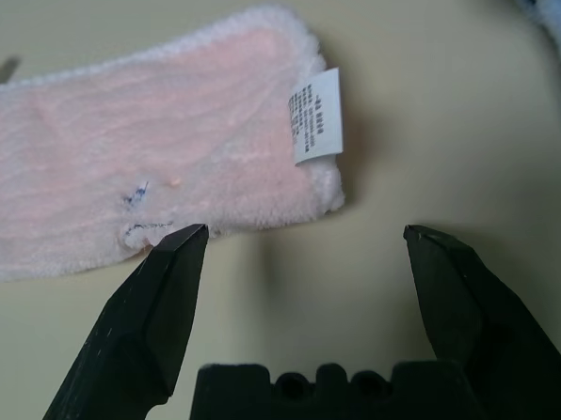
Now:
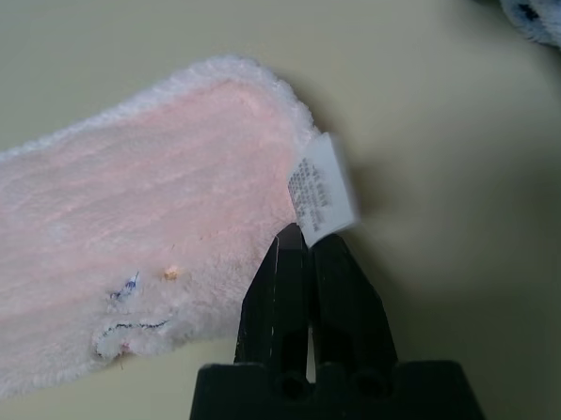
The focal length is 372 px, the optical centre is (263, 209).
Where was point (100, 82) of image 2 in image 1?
[151, 32]
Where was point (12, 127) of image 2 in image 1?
[70, 64]
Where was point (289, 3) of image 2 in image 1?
out of view
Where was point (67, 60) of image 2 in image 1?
[122, 10]
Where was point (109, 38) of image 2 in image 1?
out of view
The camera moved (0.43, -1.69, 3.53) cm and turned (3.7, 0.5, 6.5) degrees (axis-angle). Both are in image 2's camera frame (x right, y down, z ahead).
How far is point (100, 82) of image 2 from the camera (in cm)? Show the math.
Same point in image 1: (151, 32)
Lens distortion: small
Without the rotation = (151, 32) rotated by (-3.7, -0.5, -6.5) degrees = (133, 74)
Parallax in x = 133 - 100 = 33 px
Pixels from centre = 133 - 263 = -130 px
Depth = (focal length · move right - pixels from centre · move ahead) / parallax = (372 · 0.43 - (-130) · 3.53) / 33 = (159.96 - (-458.9)) / 33 = 618.86 / 33 = 18.8 cm
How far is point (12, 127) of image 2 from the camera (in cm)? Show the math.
Same point in image 1: (70, 64)
Lens distortion: small
Without the rotation = (70, 64) rotated by (-3.7, -0.5, -6.5) degrees = (56, 113)
Parallax in x = 56 - 12 = 44 px
Pixels from centre = 56 - 263 = -207 px
Depth = (focal length · move right - pixels from centre · move ahead) / parallax = (372 · 0.43 - (-207) · 3.53) / 44 = (159.96 - (-730.71)) / 44 = 890.67 / 44 = 20.2 cm
